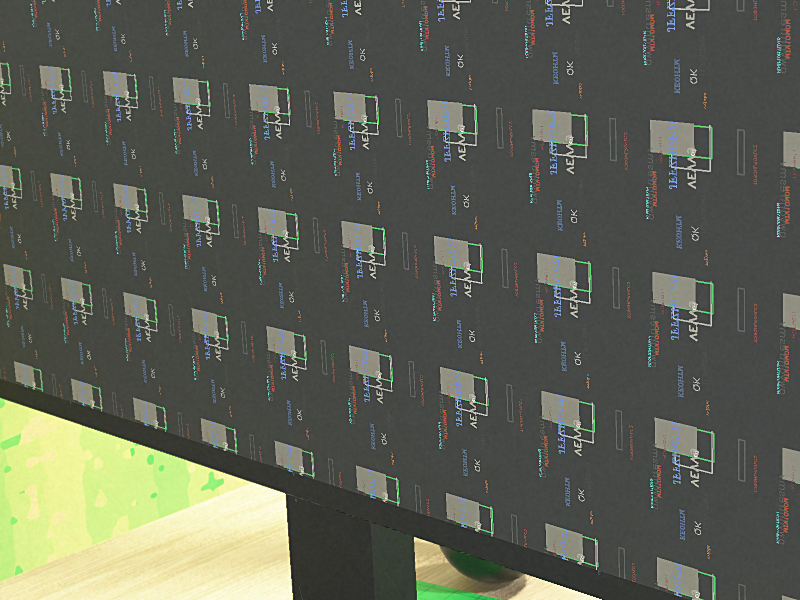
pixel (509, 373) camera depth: 65 centimeters
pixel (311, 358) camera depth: 73 centimeters
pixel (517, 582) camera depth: 101 centimeters
